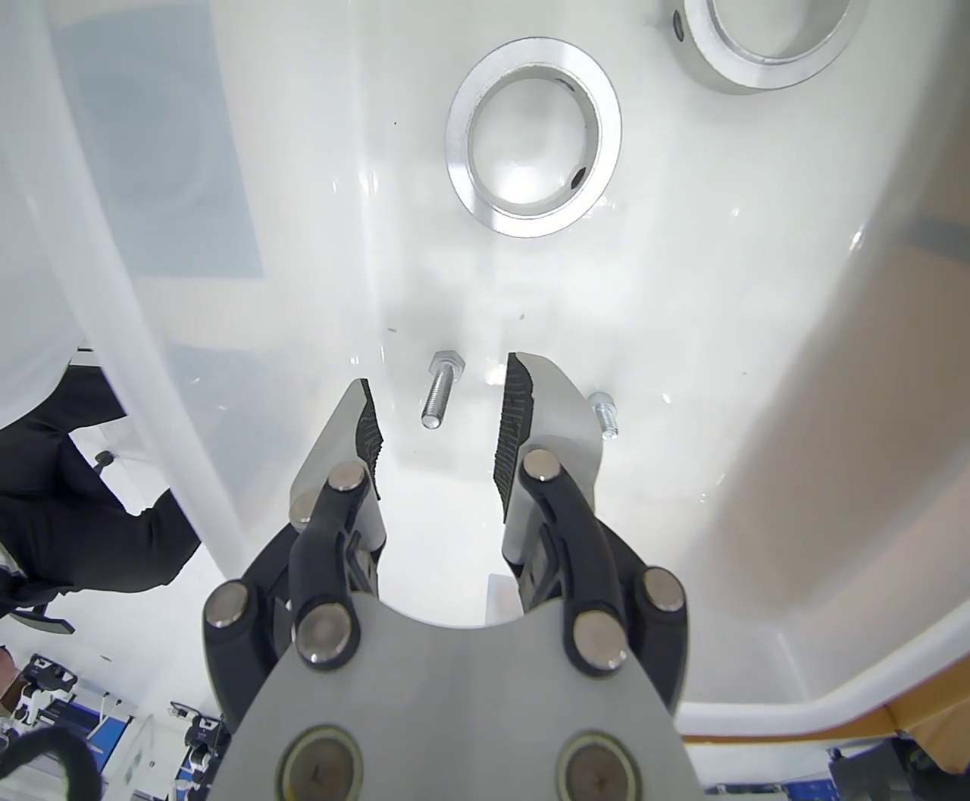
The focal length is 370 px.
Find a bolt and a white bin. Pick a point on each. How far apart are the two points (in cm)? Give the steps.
Bolt: pixel (608, 407), depth ≈ 15.6 cm
White bin: pixel (695, 268), depth ≈ 12.5 cm
Difference in the image plane ≈ 5.5 cm
Depth difference = 15.6 - 12.5 = 3.1 cm
Total distance = √(difference in the image plane² + depth difference²) = √(5.5² + 3.1²) = 6.3 cm
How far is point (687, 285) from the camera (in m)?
0.129
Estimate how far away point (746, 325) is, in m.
0.134
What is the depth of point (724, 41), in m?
0.084
